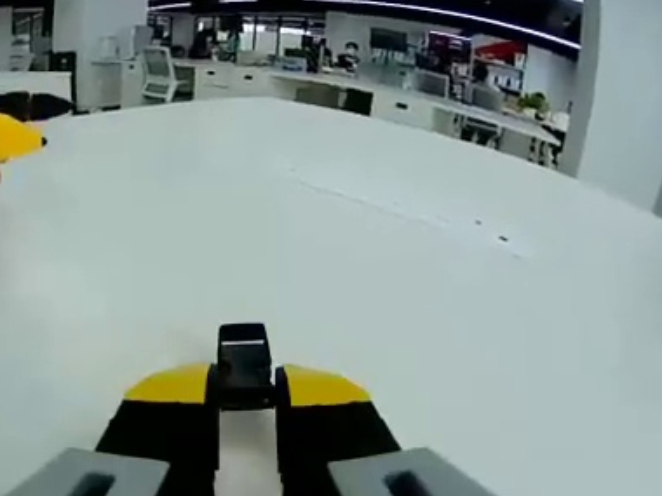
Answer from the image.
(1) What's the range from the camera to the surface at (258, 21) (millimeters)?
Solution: 4633mm, roughly.
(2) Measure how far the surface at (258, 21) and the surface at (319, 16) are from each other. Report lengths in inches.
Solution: Approximately 36.5in.
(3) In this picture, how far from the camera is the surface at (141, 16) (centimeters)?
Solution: Close to 353.4cm.
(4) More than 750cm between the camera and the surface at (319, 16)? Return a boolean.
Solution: False
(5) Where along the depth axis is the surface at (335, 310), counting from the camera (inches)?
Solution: Roughly 8.1in.
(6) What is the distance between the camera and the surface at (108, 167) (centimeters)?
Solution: Roughly 33.8cm from the viewpoint.
